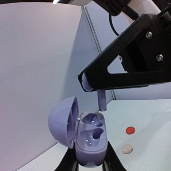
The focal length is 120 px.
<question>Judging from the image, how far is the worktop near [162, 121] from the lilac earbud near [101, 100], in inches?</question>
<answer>They're about 25 in apart.</answer>
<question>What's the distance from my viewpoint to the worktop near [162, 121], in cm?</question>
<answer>About 55 cm.</answer>
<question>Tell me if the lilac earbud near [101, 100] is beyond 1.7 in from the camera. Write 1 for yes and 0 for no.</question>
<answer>1</answer>
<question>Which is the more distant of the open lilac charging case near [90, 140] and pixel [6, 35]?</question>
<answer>Pixel [6, 35], by depth.</answer>
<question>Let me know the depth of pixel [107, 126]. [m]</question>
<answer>0.72 m, roughly.</answer>
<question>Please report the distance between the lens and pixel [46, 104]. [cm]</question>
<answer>69 cm from the camera.</answer>
